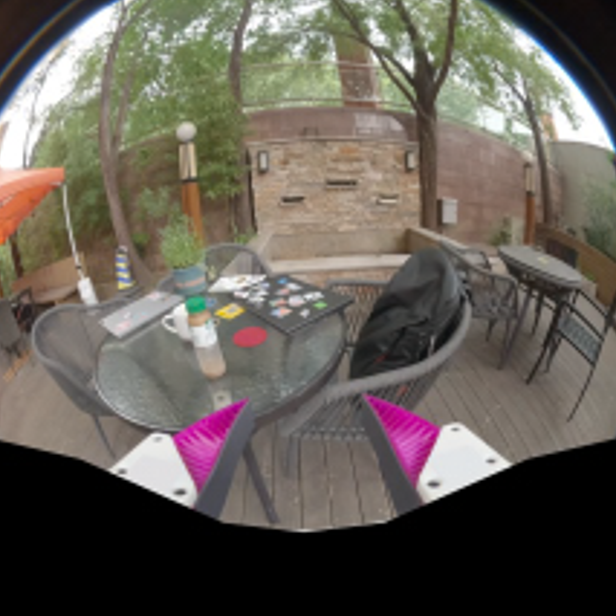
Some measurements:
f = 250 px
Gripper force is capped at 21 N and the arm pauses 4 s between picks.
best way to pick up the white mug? Grip it gently by the handle or around the body and keep it upright in case there's liquid inside.
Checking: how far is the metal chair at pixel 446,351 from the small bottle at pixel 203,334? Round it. 51 centimeters.
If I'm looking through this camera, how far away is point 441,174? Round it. 327 centimeters.
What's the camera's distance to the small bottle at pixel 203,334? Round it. 44 centimeters.
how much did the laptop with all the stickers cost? I can't tell its price from a photo.
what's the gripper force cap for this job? The gripper force is capped at 21 N.
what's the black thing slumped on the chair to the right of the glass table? It looks like a black backpack resting on the chair.
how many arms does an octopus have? An octopus has eight arms.
